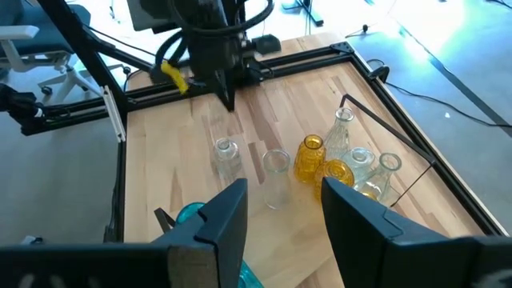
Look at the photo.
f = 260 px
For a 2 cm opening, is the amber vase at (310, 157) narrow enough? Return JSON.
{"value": false}
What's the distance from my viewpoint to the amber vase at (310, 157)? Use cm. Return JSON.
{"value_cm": 49.9}
